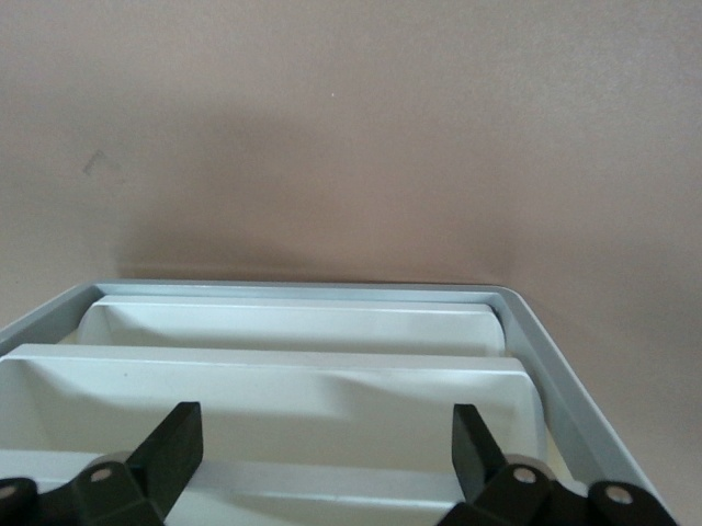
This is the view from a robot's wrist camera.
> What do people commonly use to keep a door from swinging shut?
A doorstop
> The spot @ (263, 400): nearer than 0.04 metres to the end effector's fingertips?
No.
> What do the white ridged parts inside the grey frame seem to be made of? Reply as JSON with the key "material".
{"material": "plastic"}
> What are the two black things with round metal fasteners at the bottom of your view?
They look like the fingers of your gripper.
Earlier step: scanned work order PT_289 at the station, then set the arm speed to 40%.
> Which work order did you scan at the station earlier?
You scanned work order PT_289.
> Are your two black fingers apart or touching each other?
They are apart, with a wide gap between them.
